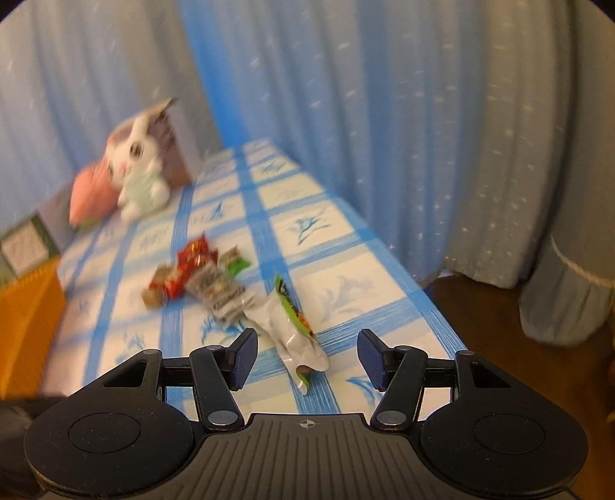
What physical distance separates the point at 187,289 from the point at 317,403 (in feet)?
0.60

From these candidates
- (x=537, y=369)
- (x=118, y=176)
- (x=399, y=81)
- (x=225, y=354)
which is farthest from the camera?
(x=537, y=369)

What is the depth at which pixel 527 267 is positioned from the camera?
98.0cm

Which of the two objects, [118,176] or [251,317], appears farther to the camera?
[118,176]

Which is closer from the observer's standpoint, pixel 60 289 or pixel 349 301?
pixel 349 301

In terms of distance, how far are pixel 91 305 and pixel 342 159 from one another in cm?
68.9

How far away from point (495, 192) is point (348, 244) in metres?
0.87

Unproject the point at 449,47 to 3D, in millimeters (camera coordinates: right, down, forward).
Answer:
(388, -597, 539)

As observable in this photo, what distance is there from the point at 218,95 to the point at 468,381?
0.81 meters

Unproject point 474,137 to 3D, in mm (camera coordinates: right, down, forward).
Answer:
(541, -415, 748)

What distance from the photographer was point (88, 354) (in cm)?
26.1

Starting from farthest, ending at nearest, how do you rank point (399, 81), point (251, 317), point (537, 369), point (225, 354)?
point (537, 369), point (399, 81), point (251, 317), point (225, 354)

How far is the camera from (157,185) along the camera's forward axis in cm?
46.0

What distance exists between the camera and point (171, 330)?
27.0cm

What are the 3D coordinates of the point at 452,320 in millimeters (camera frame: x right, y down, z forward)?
(594, 221, 1052)

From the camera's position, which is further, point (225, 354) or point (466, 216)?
point (466, 216)

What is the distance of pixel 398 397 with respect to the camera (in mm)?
65

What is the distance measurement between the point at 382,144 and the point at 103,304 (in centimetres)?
74.7

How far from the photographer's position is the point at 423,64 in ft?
1.95

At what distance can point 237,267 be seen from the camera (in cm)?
31.7

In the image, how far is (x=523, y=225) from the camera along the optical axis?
85.7 cm

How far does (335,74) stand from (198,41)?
1.229 ft

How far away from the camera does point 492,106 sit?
66.6 centimetres
